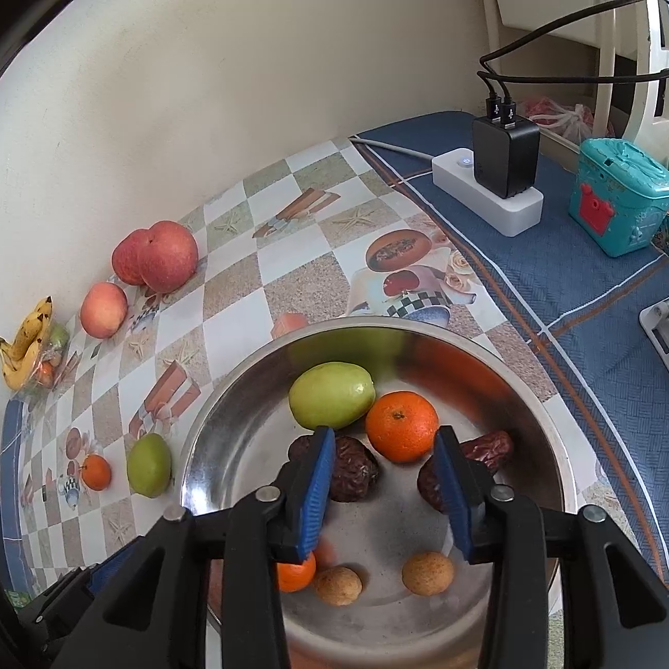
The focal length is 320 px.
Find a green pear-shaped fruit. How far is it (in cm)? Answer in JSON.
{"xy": [332, 393], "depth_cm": 16.7}
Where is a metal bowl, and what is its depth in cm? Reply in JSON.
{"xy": [241, 435], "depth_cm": 19.2}
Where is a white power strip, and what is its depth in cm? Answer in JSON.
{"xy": [515, 214], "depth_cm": 21.8}
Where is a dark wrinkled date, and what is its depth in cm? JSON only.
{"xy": [492, 449], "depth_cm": 14.8}
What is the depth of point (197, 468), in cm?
16.9
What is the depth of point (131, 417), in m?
0.225
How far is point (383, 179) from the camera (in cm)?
30.3
